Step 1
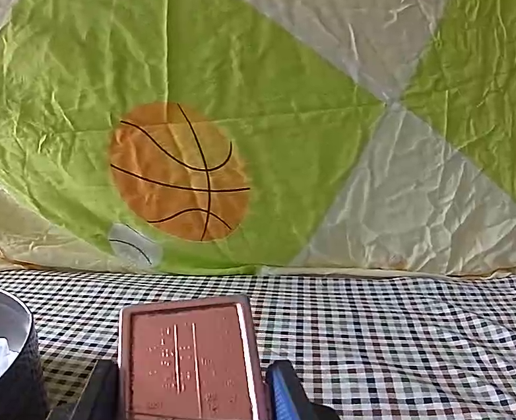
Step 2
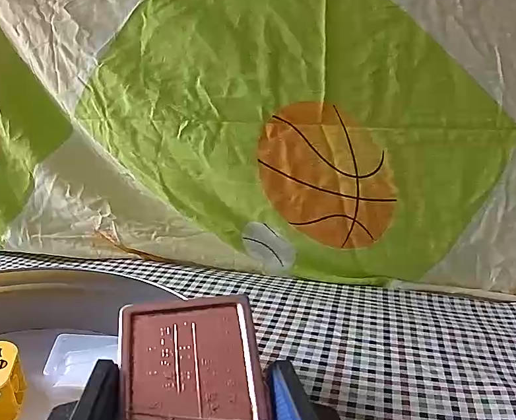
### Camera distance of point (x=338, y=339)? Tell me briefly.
Close to 355 mm.

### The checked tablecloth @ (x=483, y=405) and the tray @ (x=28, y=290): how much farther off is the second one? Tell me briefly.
49 mm, approximately.

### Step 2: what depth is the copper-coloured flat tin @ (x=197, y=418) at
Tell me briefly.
Around 98 mm.

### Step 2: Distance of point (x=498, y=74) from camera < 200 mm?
no

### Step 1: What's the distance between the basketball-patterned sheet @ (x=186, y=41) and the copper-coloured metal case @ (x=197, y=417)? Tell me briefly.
Somewhere around 398 mm.

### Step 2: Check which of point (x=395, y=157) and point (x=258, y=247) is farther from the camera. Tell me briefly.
Point (x=258, y=247), by depth.

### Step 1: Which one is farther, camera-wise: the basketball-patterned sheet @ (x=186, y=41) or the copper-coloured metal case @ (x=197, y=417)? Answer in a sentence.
The basketball-patterned sheet is farther.

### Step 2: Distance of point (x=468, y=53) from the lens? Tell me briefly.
Around 383 mm.

